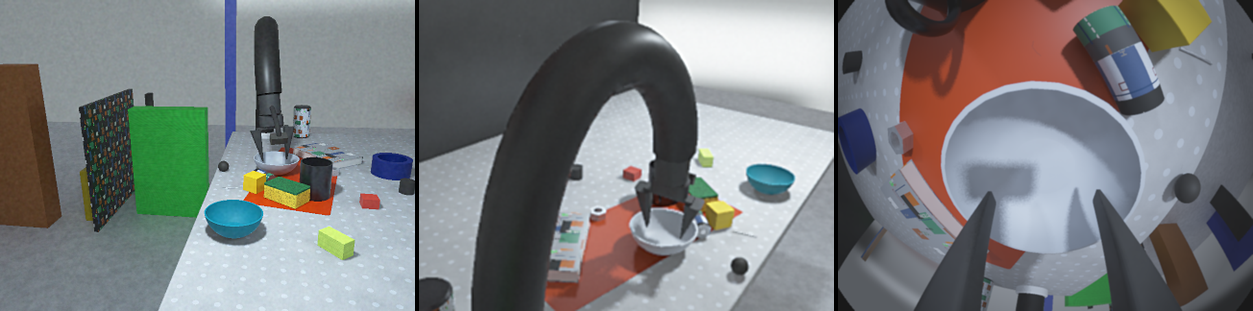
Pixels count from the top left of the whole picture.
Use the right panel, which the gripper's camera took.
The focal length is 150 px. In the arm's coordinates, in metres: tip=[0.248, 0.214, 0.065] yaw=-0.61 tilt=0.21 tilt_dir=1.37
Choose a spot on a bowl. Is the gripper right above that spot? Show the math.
Bowl: pixel (1042, 164)
Going straight down, the gripper lands at: (1047, 172)
Offset right in the picture ≈ -0.003 m
Offset up in the picture ≈ 0.008 m
Picture right, in the arm's axes = (cos(yaw), sin(yaw)) = (cos(-0.61), sin(-0.61)) = (0.820, -0.573)
Picture up, in the arm's axes = (-sin(yaw), cos(yaw)) = (0.573, 0.820)
Move = offset right * picture right + offset up * picture up = -0.003 * (0.820, -0.573) + 0.008 * (0.573, 0.820) = (0.002, 0.008) m
Goal = tip + move = (0.248, 0.214) + (0.002, 0.008) = (0.250, 0.222) m
Length of the move = sqrt(0.002^2 + 0.008^2) = 0.008 m
Lined up (within 0.02 m)? 0.008 < 0.02, so yes
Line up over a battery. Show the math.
Battery: pixel (1121, 60)
Going straight down, the gripper lands at: (1047, 172)
Offset right in the picture ≈ 0.040 m
Offset up in the picture ≈ 0.082 m
Picture right, in the arm's axes = (cos(yaw), sin(yaw)) = (cos(-0.61), sin(-0.61)) = (0.820, -0.573)
Picture up, in the arm's axes = (-sin(yaw), cos(yaw)) = (0.573, 0.820)
Move = offset right * picture right + offset up * picture up = 0.040 * (0.820, -0.573) + 0.082 * (0.573, 0.820) = (0.080, 0.044) m
Goal = tip + move = (0.248, 0.214) + (0.080, 0.044) = (0.328, 0.258) m
Length of the move = sqrt(0.080^2 + 0.044^2) = 0.091 m
Lined up already (within 0.02 m)? 0.091 >= 0.02, so no
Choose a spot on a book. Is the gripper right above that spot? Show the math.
Book: pixel (921, 208)
Going straight down, the gripper lands at: (1047, 172)
Offset right in the picture ≈ -0.155 m
Offset up in the picture ≈ -0.051 m
Picture right, in the arm's axes = (cos(yaw), sin(yaw)) = (cos(-0.61), sin(-0.61)) = (0.820, -0.573)
Picture up, in the arm's axes = (-sin(yaw), cos(yaw)) = (0.573, 0.820)
Move = offset right * picture right + offset up * picture up = -0.155 * (0.820, -0.573) + (-0.051) * (0.573, 0.820) = (-0.156, 0.047) m
Goal = tip + move = (0.248, 0.214) + (-0.156, 0.047) = (0.092, 0.261) m
Length of the move = sqrt((-0.156)^2 + 0.047^2) = 0.163 m
Lined up (within 0.02 m)? 0.163 >= 0.02, so no
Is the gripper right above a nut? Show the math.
Nut: pixel (903, 136)
Going straight down, the gripper lands at: (1047, 172)
Offset right in the picture ≈ -0.145 m
Offset up in the picture ≈ 0.040 m
Picture right, in the arm's axes = (cos(yaw), sin(yaw)) = (cos(-0.61), sin(-0.61)) = (0.820, -0.573)
Picture up, in the arm's axes = (-sin(yaw), cos(yaw)) = (0.573, 0.820)
Move = offset right * picture right + offset up * picture up = -0.145 * (0.820, -0.573) + 0.040 * (0.573, 0.820) = (-0.096, 0.116) m
Goal = tip + move = (0.248, 0.214) + (-0.096, 0.116) = (0.152, 0.330) m
Length of the move = sqrt((-0.096)^2 + 0.116^2) = 0.151 m
Lined up (within 0.02 m)? 0.151 >= 0.02, so no
